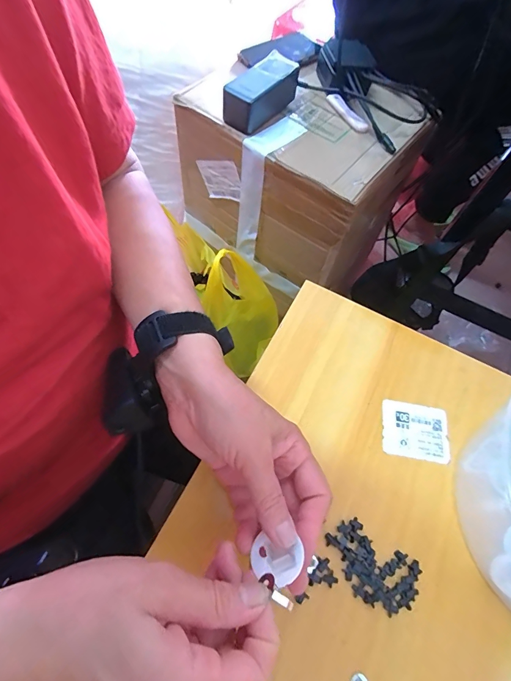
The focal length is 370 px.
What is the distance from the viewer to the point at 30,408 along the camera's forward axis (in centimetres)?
26.6

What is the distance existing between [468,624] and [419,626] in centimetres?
3.7

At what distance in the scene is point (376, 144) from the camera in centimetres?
54.7

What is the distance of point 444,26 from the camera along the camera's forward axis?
601mm

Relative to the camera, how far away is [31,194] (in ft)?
0.652

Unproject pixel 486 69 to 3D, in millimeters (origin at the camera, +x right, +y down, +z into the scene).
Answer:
(397, -465, 631)

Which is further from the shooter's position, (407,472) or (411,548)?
(407,472)

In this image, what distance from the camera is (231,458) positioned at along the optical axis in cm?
22.7

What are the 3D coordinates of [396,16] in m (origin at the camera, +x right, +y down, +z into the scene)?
(0.232, -0.533, 0.604)

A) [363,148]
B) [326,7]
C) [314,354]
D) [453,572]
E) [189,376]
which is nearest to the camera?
[189,376]

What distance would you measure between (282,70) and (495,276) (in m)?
0.993

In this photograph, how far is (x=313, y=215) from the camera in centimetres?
55.7

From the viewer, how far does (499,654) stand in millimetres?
261

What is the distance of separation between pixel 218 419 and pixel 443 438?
0.222 meters

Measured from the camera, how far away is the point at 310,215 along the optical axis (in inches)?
22.06

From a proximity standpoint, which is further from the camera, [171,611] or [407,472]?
[407,472]

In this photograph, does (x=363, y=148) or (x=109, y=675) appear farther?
(x=363, y=148)

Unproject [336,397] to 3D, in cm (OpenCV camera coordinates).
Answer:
(7.5, 5.3, 34.0)

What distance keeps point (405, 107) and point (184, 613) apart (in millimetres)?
724

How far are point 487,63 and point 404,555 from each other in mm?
767

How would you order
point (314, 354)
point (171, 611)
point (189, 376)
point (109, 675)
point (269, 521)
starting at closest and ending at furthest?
point (109, 675), point (171, 611), point (269, 521), point (189, 376), point (314, 354)

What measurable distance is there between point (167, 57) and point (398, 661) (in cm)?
82.9

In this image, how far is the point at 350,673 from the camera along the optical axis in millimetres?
250
